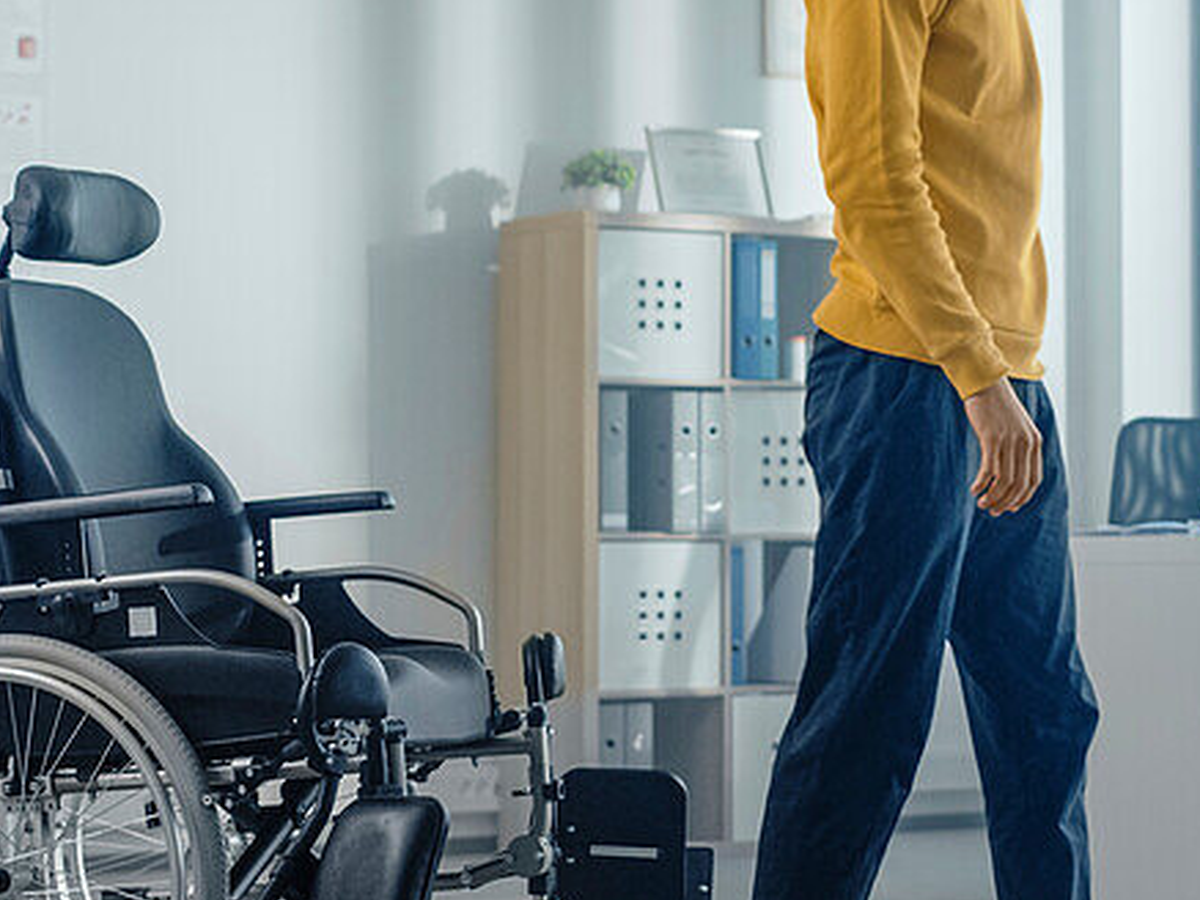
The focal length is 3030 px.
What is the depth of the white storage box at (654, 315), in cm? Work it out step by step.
Edge pixels: (665, 228), (665, 383)
Physical size ≈ 32.9 cm
Apparent size = 383 − 228 = 155 px
Distance = focal length × physical size / apparent size = 3030 × 32.9 / 155 = 643.1 cm
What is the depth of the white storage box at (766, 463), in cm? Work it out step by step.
Edge pixels: (771, 387), (773, 539)
Physical size ≈ 32.8 cm
Apparent size = √((773 − 771)² + (539 − 387)²) = 152 px
Distance = focal length × physical size / apparent size = 3030 × 32.8 / 152 = 653.8 cm
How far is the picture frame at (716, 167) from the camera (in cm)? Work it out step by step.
Edge pixels: (651, 173), (766, 173)
Physical size ≈ 25.5 cm
Apparent size = 766 − 651 = 115 px
Distance = focal length × physical size / apparent size = 3030 × 25.5 / 115 = 671.9 cm
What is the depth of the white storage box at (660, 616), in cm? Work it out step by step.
Edge pixels: (660, 539), (660, 695)
Physical size ≈ 32.7 cm
Apparent size = 695 − 539 = 156 px
Distance = focal length × physical size / apparent size = 3030 × 32.7 / 156 = 635.1 cm
